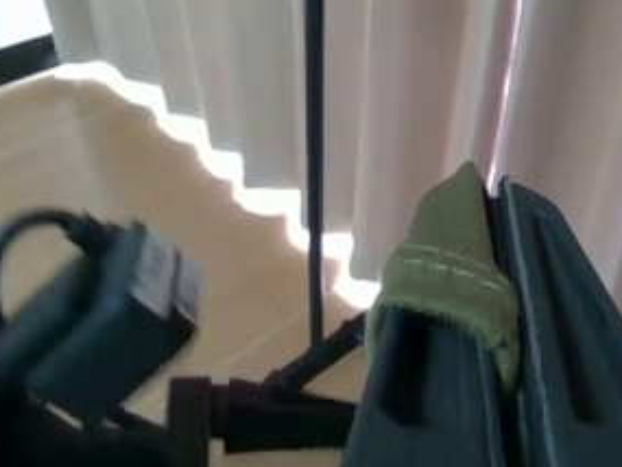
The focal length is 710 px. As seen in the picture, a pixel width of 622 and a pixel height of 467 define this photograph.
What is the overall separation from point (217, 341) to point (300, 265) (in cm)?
20.3

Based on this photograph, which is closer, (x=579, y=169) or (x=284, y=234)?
(x=579, y=169)

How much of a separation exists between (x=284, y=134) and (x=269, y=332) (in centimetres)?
32.8

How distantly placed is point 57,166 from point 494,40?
1059 millimetres

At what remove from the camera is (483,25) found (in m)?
0.721

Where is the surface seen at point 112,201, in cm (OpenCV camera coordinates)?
(-36.3, -5.9, 141.3)

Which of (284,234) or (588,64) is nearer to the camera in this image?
(588,64)

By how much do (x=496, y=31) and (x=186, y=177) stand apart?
870 millimetres

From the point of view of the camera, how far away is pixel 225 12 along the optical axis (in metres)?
1.048

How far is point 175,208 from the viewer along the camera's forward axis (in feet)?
4.616

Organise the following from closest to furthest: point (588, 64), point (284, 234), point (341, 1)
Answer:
point (588, 64)
point (341, 1)
point (284, 234)

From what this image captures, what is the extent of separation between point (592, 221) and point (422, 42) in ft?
0.907

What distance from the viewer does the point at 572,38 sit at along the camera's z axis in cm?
64.5

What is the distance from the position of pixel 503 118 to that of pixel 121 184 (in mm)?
885

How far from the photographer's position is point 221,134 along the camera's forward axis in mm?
1290

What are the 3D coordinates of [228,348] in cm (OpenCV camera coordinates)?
(-12.6, 18.2, 116.6)

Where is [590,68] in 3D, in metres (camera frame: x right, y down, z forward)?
(0.270, -0.160, 0.655)

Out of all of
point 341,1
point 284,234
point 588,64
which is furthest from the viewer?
point 284,234

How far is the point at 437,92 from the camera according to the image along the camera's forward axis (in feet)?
2.668

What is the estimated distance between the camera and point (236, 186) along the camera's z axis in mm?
1379

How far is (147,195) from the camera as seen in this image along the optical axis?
4.735 feet

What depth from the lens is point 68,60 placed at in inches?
60.73
